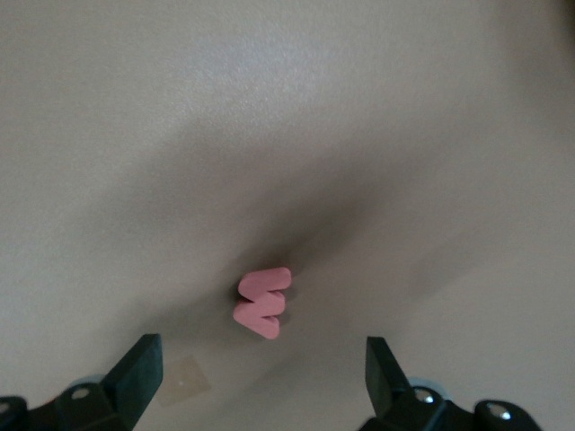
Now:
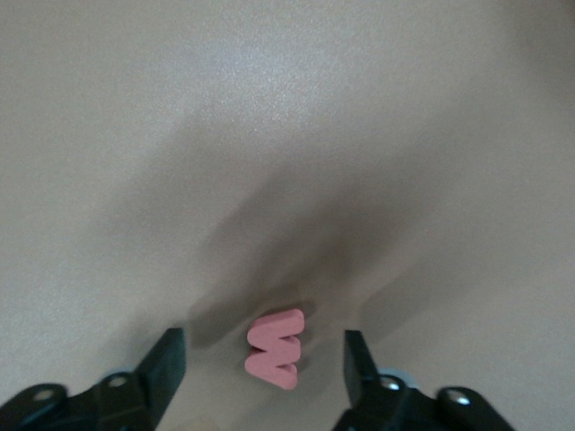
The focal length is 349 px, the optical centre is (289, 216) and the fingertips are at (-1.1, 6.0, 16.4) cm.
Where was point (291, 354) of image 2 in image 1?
[276, 307]
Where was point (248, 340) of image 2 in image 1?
[239, 290]
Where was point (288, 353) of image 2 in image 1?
[274, 306]
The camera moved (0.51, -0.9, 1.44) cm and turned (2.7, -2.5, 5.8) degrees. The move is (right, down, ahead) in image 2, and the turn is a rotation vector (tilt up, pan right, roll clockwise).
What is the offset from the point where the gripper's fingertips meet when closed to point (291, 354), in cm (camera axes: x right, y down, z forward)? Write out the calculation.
In image 1: (276, 307)
Lens distortion: small
With the camera's turn undone = (276, 307) rotated by (-2.7, 2.5, -5.8) degrees = (301, 325)
Parallax in y = 325 - 354 = -29 px
Pixels from centre = 325 - 216 = 109 px
Depth = (focal length * move down - pixels from centre * move ahead) / parallax = (349 * (-0.9) - 109 * 1.44) / (-29) = (-314.1 - 156.96) / (-29) = -471.06 / (-29) = 16.2 cm
Right of the camera = (x - centre x) * depth / focal length = (291 - 289) * 16.2 / 349 = 0.1 cm
Down from the camera = (y - centre y) * depth / focal length = (354 - 216) * 16.2 / 349 = 6.4 cm
Offset = (right, down, depth) - fingertips = (0.1, 6.4, 16.2) - (-1.1, 6.0, 16.4) = (1.2, 0.4, -0.2) cm
Would closing now pinch that exact spot? yes
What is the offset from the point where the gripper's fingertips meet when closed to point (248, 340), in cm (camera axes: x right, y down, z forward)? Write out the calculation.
In image 1: (239, 290)
Lens distortion: small
With the camera's turn undone = (239, 290) rotated by (-2.7, 2.5, -5.8) degrees = (263, 311)
Parallax in y = 311 - 340 = -29 px
Pixels from centre = 311 - 216 = 95 px
Depth = (focal length * move down - pixels from centre * move ahead) / parallax = (349 * (-0.9) - 95 * 1.44) / (-29) = (-314.1 - 136.8) / (-29) = -450.9 / (-29) = 15.5 cm
Right of the camera = (x - centre x) * depth / focal length = (248 - 289) * 15.5 / 349 = -1.8 cm
Down from the camera = (y - centre y) * depth / focal length = (340 - 216) * 15.5 / 349 = 5.5 cm
Offset = (right, down, depth) - fingertips = (-1.8, 5.5, 15.5) - (-1.1, 6.0, 16.4) = (-0.7, -0.5, -0.9) cm
Would closing now pinch that exact spot? yes
